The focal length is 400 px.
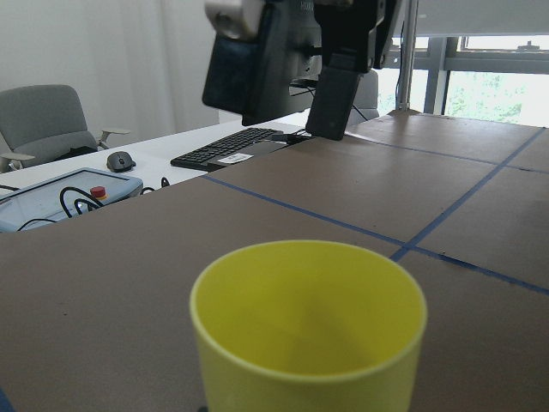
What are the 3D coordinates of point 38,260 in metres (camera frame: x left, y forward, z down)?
(0.275, 0.461, 0.061)

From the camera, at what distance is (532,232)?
1.645 ft

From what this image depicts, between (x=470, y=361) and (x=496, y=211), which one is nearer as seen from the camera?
(x=470, y=361)

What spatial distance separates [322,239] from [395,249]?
0.09m

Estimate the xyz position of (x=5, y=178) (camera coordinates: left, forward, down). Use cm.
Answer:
(67.9, 100.1, -7.5)

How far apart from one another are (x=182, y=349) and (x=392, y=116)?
0.99 m

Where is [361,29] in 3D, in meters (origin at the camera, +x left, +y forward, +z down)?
(-0.045, 0.204, -0.091)

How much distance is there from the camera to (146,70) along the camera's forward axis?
2314 mm

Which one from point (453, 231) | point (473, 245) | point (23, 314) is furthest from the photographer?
point (453, 231)

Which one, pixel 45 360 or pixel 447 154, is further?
pixel 447 154

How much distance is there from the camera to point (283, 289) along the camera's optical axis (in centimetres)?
16.1

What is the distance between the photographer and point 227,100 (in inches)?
5.44

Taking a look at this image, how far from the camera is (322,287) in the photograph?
161 millimetres

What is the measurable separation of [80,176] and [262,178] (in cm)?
50.2

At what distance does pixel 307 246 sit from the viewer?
16.0cm

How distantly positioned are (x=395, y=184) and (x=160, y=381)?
49.1 centimetres

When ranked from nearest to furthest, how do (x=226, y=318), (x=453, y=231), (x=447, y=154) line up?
(x=226, y=318) → (x=453, y=231) → (x=447, y=154)

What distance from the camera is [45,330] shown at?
1.153 feet

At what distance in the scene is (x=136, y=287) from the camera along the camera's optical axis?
40.8 centimetres

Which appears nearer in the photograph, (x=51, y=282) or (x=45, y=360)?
(x=45, y=360)

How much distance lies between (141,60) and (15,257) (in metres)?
2.10

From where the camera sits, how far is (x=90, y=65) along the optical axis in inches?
88.18

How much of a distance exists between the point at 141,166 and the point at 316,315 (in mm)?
1002
